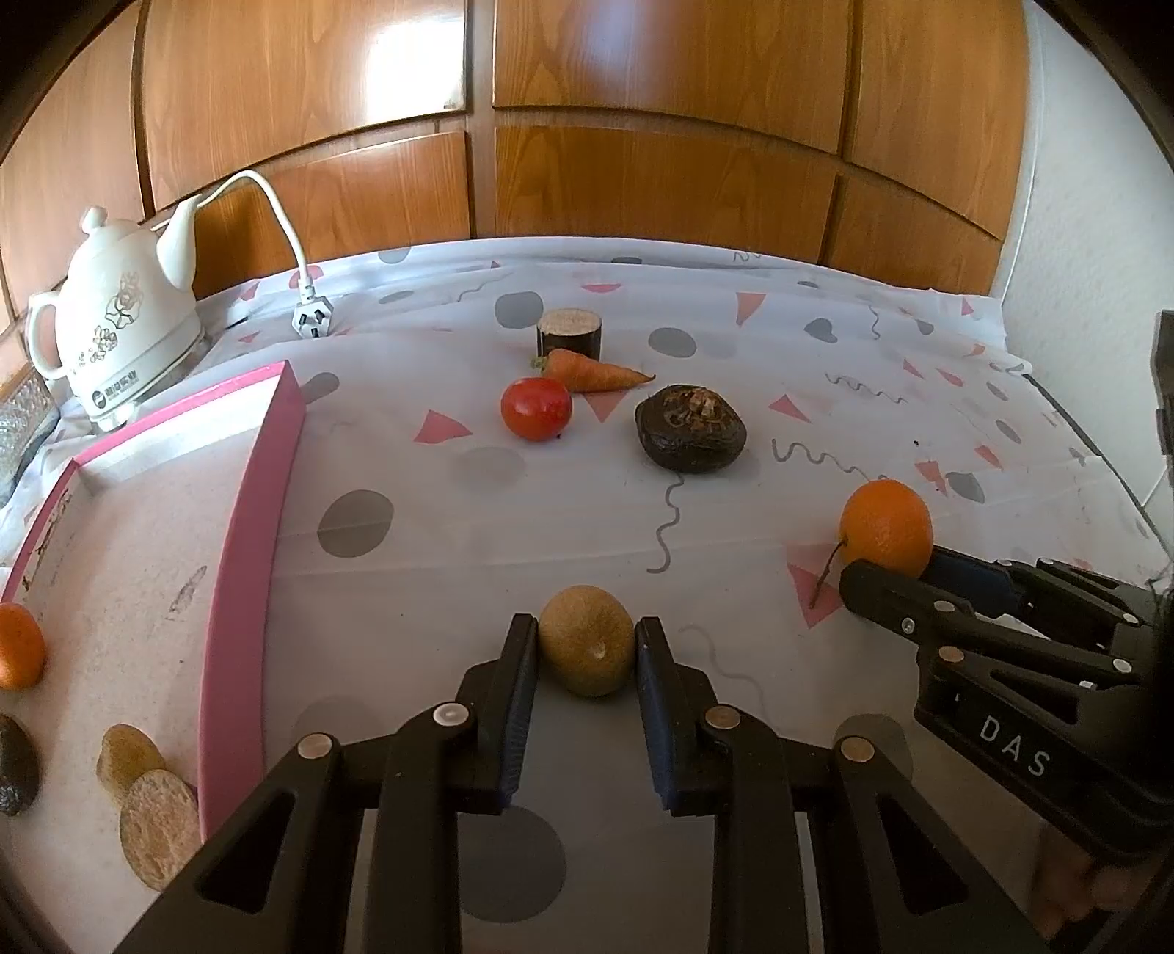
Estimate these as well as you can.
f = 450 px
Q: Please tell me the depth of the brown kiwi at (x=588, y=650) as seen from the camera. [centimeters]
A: Estimated at 10.7 centimeters.
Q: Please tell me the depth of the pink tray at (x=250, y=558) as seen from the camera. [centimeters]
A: Estimated at 11.3 centimeters.
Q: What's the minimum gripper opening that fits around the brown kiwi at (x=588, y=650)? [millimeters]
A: That'd be about 24 millimeters.
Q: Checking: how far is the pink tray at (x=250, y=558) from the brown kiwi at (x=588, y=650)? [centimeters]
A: 10.8 centimeters
